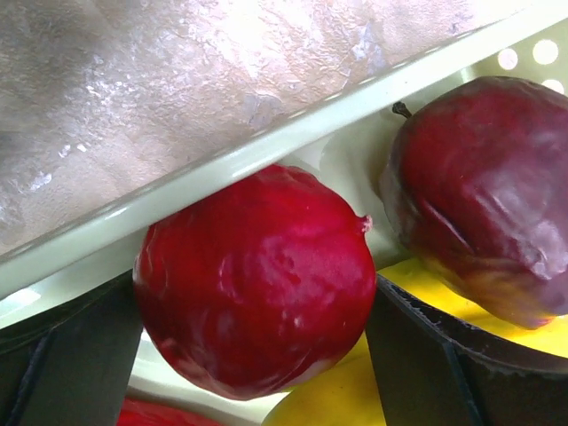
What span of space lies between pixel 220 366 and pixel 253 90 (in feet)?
0.34

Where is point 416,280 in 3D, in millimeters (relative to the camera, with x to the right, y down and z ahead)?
(56, 28, 163)

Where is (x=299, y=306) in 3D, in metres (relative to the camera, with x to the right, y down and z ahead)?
(0.004, 0.023, 0.094)

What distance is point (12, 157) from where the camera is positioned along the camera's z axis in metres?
0.13

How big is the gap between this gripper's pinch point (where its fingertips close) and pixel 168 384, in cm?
6.9

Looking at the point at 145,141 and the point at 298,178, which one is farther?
the point at 145,141

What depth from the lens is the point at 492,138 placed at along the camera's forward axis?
114 millimetres

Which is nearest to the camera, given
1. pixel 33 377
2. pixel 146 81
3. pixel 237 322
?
pixel 33 377

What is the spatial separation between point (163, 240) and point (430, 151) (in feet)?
0.28

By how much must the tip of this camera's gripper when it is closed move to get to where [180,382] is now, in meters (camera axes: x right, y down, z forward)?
(-0.035, 0.051, 0.023)

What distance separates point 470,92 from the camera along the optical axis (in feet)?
0.39

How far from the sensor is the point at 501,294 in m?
0.12

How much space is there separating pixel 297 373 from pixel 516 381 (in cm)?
5.8

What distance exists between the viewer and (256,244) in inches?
3.80

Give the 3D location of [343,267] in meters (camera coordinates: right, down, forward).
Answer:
(0.016, 0.014, 0.101)

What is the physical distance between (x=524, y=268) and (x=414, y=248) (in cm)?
3.5

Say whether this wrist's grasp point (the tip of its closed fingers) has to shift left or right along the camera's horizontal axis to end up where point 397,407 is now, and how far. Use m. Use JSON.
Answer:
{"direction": "right", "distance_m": 0.043}

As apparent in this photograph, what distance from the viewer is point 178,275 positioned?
0.333 feet

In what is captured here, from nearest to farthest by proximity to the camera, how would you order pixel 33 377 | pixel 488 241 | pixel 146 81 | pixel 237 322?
pixel 33 377
pixel 237 322
pixel 488 241
pixel 146 81

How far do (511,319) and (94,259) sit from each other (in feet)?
0.50

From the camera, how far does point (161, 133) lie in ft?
0.48

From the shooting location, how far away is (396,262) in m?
0.19

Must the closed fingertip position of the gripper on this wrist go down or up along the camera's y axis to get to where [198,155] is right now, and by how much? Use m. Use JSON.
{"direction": "up", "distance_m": 0.048}

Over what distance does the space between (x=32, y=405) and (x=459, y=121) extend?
13.0 cm

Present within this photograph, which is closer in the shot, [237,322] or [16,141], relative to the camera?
[237,322]

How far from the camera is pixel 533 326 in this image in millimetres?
135
